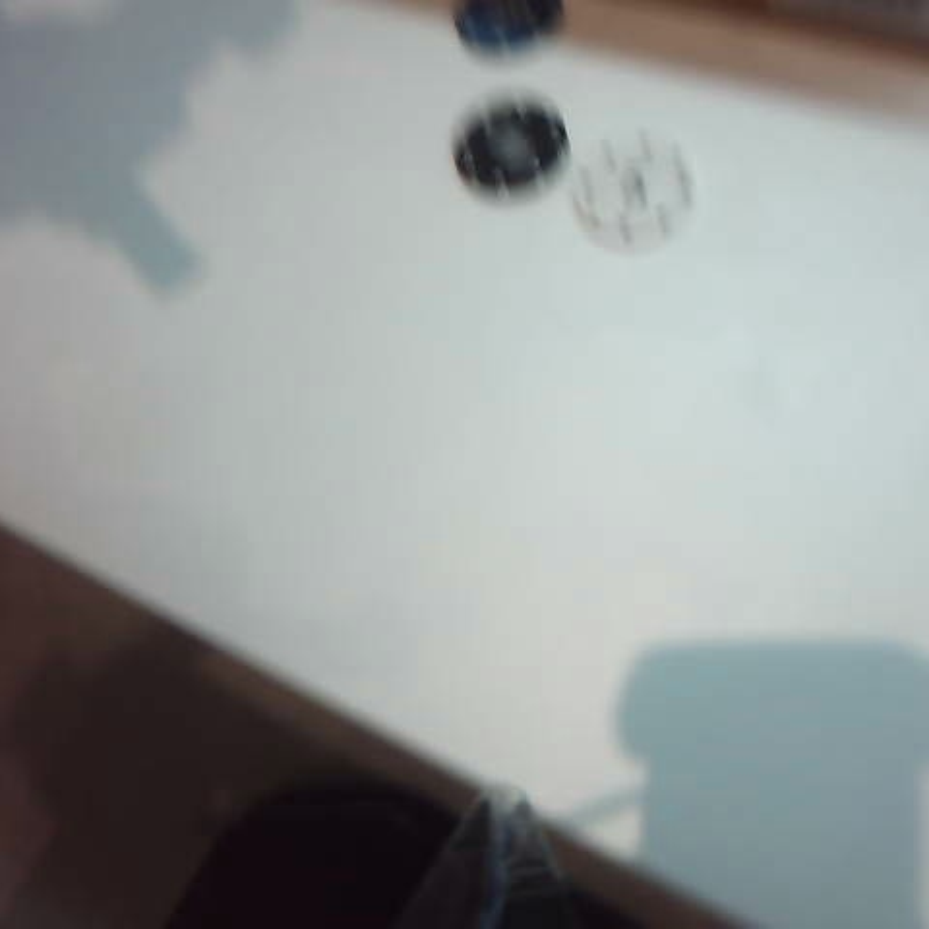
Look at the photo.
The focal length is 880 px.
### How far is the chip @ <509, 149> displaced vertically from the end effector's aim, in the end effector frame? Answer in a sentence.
Aligning the fingers with the chip @ <509, 149>, as seen in the wrist camera, takes a vertical move of 1.5 centimetres up.

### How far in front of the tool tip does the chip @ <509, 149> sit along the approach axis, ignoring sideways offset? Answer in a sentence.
The along-axis distance from the fingertips to the chip @ <509, 149> works out to 25.0 centimetres.

